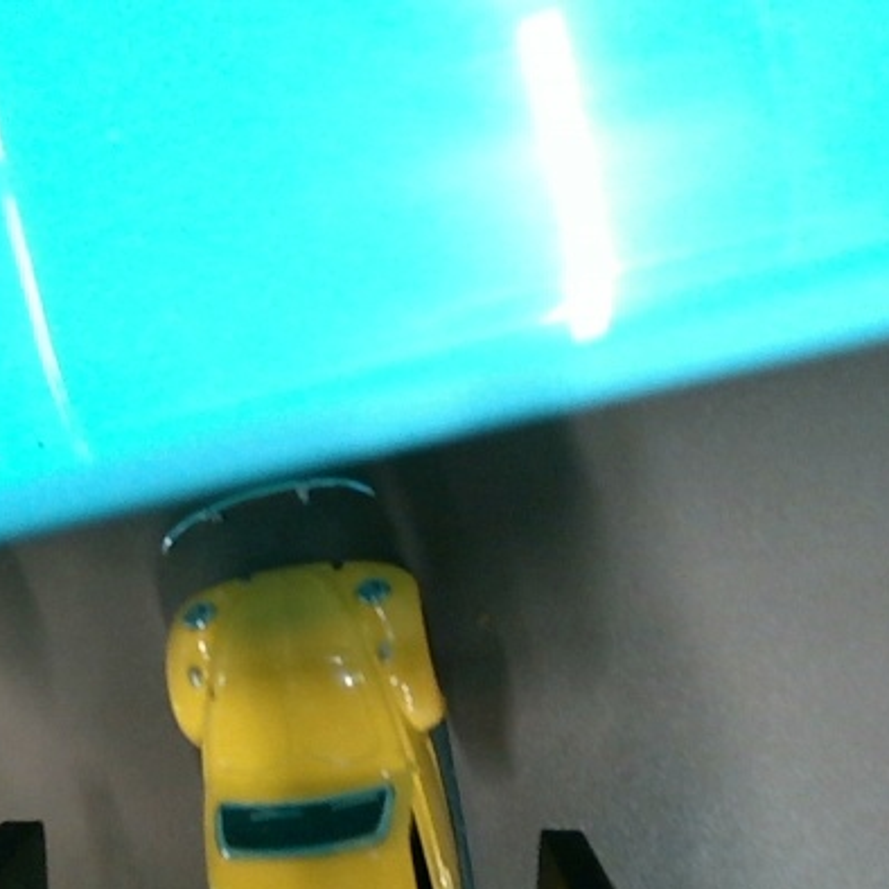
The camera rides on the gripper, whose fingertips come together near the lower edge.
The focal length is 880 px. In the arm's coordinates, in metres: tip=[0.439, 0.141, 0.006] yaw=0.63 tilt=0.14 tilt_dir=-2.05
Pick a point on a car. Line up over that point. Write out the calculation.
Car: pixel (321, 856)
Where the gripper would land: (292, 881)
Offset right in the image ≈ 0.008 m
Offset up in the image ≈ 0.015 m
Image right, in the arm's axes = (cos(yaw), sin(yaw)) = (cos(0.63), sin(0.63)) = (0.808, 0.589)
Image up, in the arm's axes = (-sin(yaw), cos(yaw)) = (-0.589, 0.808)
Move = offset right × image right + offset up × image up = 0.008 × (0.808, 0.589) + 0.015 × (-0.589, 0.808) = (-0.002, 0.017) m
New position = tip + move = (0.439, 0.141) + (-0.002, 0.017) = (0.437, 0.158) m
Distance to move = √((-0.002)² + 0.017²) = 0.017 m
Already lined up (within 0.02 m)? 0.017 < 0.02, so yes
